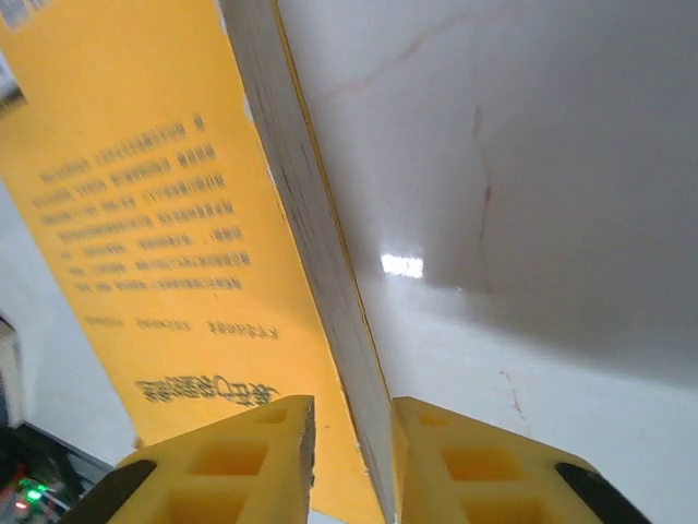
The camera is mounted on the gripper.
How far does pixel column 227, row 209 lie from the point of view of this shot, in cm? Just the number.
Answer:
11.1
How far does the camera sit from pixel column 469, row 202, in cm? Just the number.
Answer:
9.3
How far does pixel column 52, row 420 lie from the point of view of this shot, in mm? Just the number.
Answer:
309
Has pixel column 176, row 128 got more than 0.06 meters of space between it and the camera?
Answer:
yes
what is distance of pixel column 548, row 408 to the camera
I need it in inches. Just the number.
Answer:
4.1
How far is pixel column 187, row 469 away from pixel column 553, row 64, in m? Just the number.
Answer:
0.090
